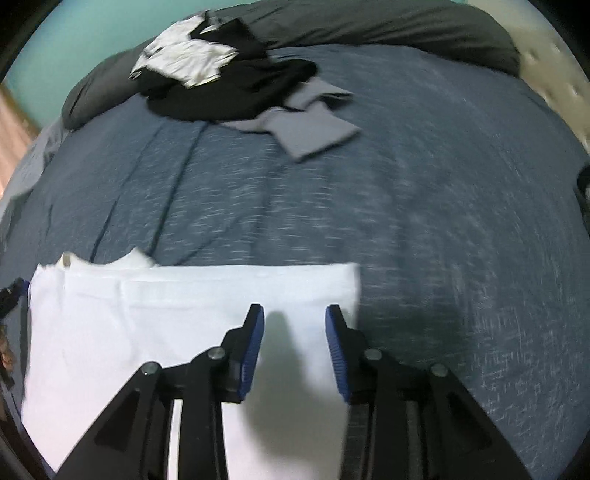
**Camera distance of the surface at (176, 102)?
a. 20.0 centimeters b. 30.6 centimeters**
b.

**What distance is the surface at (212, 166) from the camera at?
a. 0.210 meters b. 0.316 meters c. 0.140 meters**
a.

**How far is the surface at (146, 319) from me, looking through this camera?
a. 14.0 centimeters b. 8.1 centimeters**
a.

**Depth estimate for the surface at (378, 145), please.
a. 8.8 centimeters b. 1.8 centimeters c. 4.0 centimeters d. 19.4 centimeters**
d.

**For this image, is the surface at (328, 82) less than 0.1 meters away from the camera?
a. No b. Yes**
a.

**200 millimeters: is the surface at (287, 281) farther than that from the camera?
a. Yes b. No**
b.

